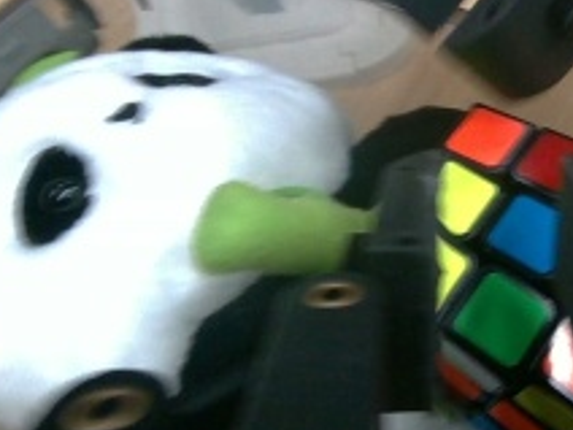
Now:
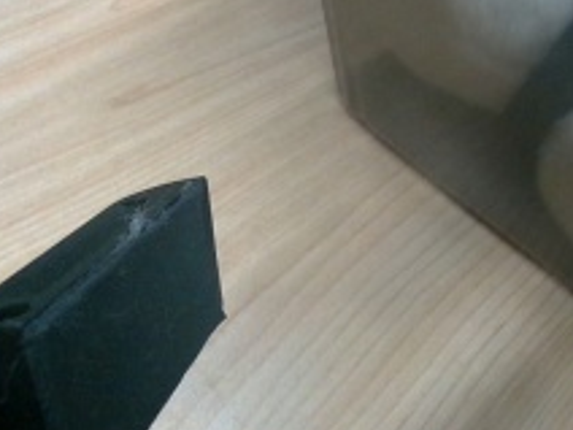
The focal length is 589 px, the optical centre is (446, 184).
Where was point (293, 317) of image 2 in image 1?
out of view
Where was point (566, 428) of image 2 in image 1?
out of view
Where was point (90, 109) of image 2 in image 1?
out of view
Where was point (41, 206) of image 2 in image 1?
out of view
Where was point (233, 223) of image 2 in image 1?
out of view
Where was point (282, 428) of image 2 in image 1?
out of view
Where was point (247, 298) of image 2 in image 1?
out of view
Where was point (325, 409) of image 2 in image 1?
out of view
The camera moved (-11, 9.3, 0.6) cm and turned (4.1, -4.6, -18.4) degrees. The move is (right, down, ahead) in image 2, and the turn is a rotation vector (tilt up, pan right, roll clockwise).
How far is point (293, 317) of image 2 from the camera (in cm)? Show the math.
Same point in image 1: out of view, so can't triangulate
Depth by eye ~ 18.6 cm
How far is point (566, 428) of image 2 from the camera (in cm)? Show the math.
Same point in image 1: out of view, so can't triangulate
Depth by eye ~ 17.5 cm
